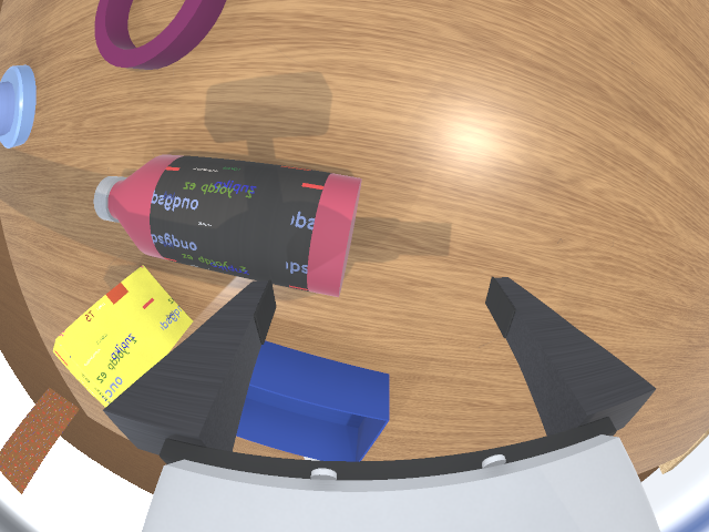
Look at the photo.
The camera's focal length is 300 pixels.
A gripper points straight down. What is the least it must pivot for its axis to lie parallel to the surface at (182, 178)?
40 degrees
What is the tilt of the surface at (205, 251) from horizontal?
14 degrees
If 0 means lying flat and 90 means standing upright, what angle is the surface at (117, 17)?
90 degrees
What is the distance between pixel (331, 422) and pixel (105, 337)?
22 cm
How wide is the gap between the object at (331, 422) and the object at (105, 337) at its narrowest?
3 cm
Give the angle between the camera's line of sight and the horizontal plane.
63 degrees
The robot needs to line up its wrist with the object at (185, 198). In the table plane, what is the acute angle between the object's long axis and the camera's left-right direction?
10 degrees
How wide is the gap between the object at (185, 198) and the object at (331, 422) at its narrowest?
8 cm
